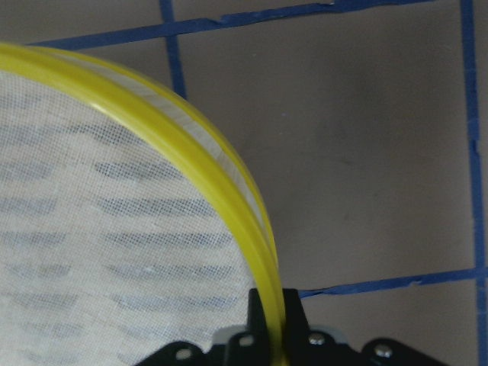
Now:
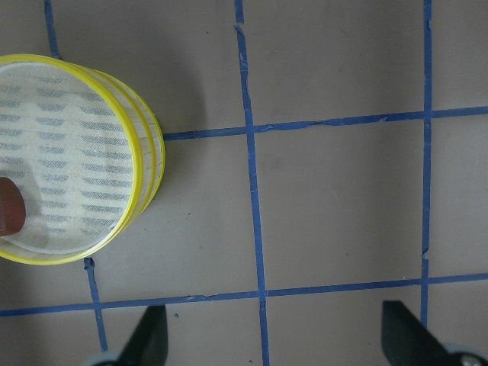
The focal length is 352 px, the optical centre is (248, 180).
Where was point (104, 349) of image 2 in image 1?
out of view
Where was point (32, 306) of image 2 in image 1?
out of view
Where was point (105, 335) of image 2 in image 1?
out of view
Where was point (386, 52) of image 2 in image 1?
[416, 189]
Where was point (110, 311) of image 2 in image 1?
out of view
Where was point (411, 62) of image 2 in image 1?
[454, 201]
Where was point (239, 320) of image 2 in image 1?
out of view
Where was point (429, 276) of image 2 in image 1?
out of view
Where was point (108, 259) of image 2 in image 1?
out of view
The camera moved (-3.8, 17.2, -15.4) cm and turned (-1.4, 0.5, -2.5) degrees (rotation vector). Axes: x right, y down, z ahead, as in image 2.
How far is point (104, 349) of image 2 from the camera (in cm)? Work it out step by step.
In image 1: out of view, so can't triangulate
Depth ≈ 53.9 cm
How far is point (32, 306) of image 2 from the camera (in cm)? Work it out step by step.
In image 1: out of view, so can't triangulate
Depth ≈ 52.5 cm
